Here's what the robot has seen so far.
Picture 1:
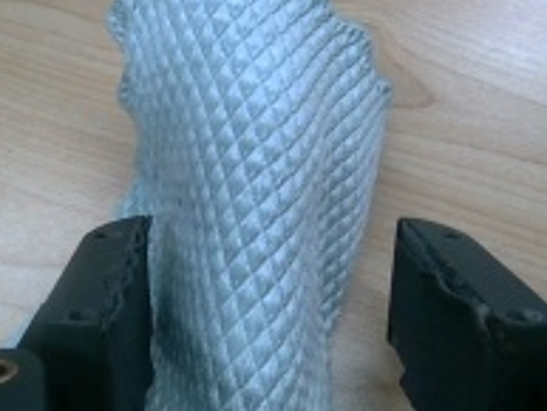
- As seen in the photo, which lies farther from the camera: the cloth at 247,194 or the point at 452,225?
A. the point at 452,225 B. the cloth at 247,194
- A. the point at 452,225
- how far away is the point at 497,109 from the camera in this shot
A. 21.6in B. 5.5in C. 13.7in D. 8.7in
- B. 5.5in
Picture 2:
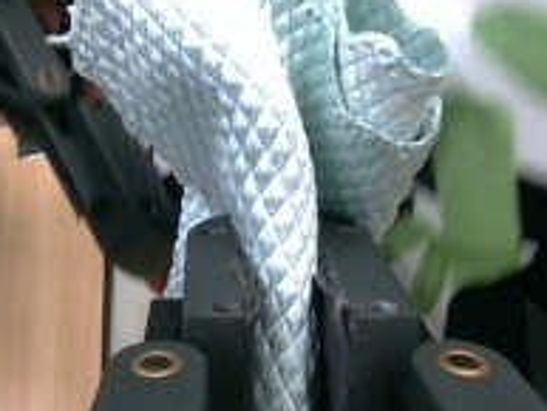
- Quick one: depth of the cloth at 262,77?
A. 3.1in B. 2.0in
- A. 3.1in
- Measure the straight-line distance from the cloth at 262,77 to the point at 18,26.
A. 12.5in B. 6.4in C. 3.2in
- C. 3.2in
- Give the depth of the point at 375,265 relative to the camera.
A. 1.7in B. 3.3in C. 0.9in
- B. 3.3in
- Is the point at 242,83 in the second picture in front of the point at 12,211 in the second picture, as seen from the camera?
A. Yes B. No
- A. Yes
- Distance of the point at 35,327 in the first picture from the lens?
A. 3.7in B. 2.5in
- B. 2.5in
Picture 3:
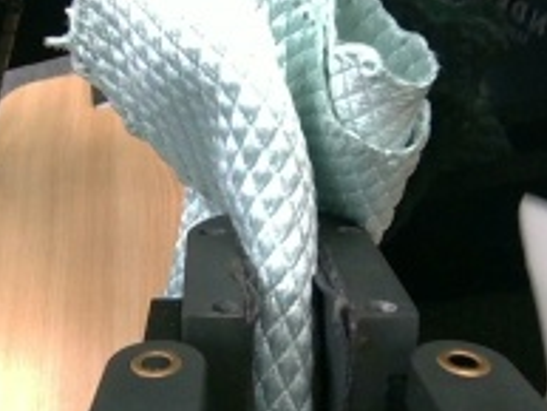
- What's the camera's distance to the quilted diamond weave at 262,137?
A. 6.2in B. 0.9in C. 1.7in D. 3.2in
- D. 3.2in
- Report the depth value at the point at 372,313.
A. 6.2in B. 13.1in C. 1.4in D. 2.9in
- D. 2.9in
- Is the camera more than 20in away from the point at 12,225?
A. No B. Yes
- A. No
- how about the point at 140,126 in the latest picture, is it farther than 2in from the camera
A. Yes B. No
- A. Yes
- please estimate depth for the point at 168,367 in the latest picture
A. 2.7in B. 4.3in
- A. 2.7in
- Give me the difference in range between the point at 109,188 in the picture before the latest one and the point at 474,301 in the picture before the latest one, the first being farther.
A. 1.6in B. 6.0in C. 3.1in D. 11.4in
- A. 1.6in
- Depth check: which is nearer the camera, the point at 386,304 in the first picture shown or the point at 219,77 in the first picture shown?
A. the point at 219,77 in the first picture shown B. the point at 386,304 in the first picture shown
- A. the point at 219,77 in the first picture shown
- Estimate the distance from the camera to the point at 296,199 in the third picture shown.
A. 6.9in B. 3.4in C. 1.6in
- B. 3.4in
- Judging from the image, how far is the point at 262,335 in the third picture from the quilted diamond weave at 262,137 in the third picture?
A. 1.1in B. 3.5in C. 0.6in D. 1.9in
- A. 1.1in
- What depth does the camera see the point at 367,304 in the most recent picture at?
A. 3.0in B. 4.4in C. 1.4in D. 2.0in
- A. 3.0in
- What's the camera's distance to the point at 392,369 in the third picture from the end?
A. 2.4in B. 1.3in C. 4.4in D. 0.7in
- C. 4.4in
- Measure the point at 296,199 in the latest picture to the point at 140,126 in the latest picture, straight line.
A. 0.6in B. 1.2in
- B. 1.2in
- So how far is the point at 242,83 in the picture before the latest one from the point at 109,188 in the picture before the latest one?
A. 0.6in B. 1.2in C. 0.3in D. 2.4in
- D. 2.4in
